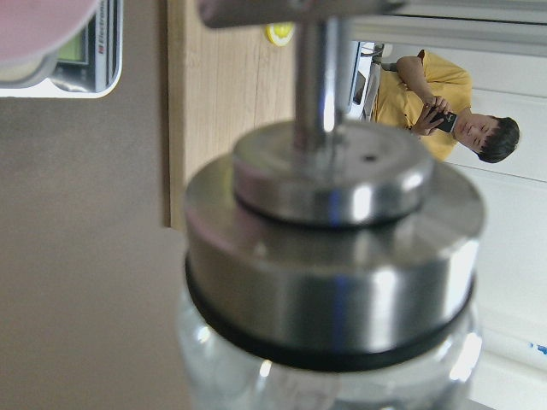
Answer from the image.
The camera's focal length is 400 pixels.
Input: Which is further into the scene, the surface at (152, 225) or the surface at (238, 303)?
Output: surface at (152, 225)
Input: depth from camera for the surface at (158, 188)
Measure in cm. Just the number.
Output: 32.2
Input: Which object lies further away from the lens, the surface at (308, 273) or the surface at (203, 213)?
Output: surface at (203, 213)
